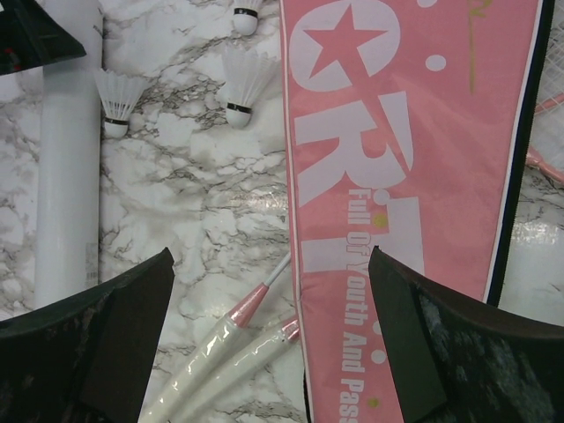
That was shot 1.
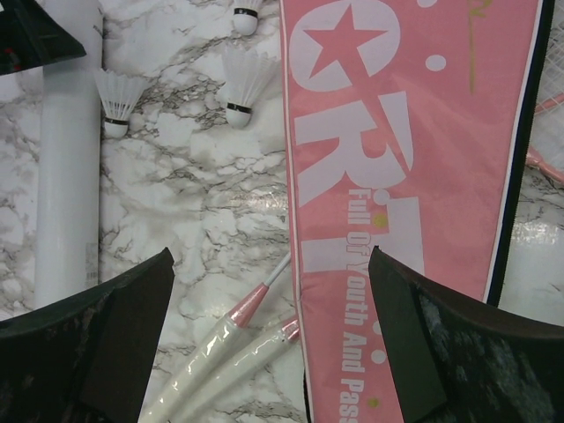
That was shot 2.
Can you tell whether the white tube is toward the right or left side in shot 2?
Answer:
left
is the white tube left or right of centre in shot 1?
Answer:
left
